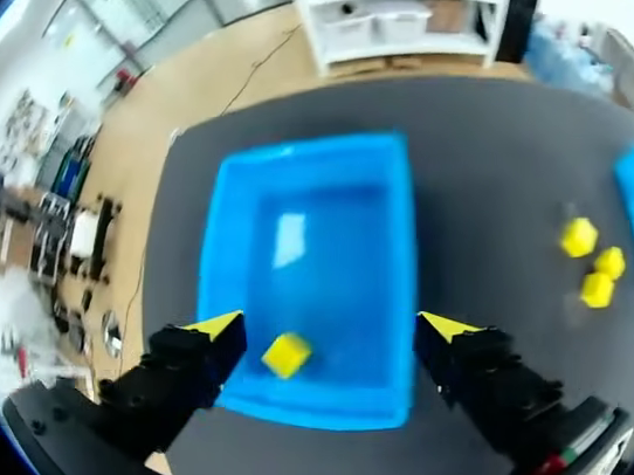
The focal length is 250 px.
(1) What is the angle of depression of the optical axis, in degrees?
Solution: 70 deg
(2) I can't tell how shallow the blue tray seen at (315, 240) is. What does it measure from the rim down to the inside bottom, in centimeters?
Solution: 6.9 centimeters
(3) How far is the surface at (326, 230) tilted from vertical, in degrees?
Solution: 89 deg
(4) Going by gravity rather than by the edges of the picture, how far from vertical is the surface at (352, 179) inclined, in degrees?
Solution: 6 deg
